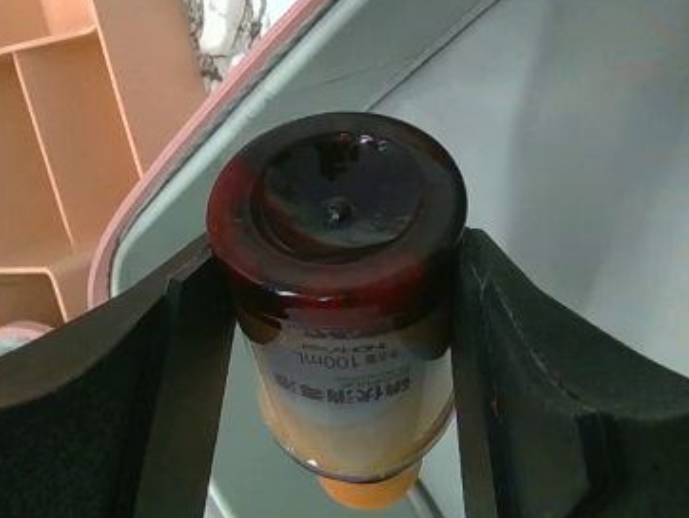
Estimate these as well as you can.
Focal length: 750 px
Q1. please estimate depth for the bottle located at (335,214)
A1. approx. 12.4 cm

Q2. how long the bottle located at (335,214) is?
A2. approx. 7.1 cm

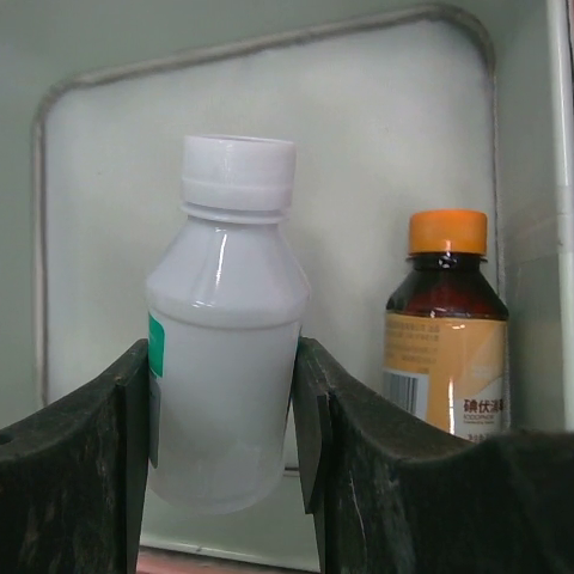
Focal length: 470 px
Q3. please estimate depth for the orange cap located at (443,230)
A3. approx. 17.2 cm

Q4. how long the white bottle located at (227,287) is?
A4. approx. 9.6 cm

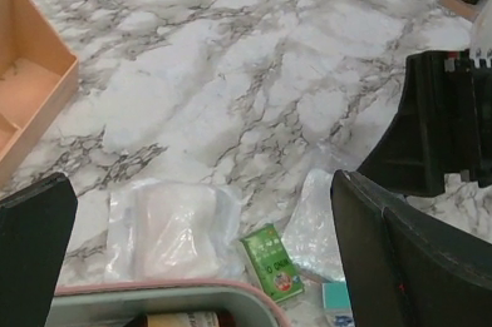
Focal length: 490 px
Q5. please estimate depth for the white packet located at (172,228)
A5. approx. 37.6 cm

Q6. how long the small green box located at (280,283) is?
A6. approx. 5.5 cm

